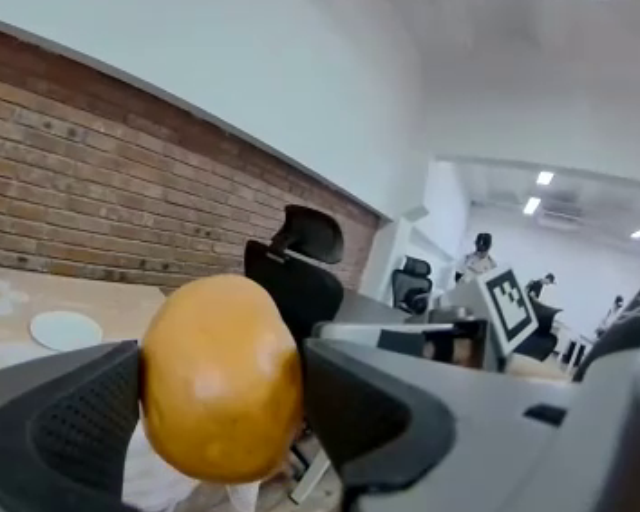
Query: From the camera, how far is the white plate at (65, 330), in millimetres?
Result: 410 mm
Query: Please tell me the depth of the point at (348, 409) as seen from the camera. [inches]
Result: 3.2 in
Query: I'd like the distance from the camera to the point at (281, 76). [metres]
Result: 1.101 m
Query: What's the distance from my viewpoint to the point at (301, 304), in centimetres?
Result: 103.9 cm
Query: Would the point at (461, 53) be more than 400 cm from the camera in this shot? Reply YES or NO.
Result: NO
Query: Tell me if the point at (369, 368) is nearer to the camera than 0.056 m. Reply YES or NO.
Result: NO
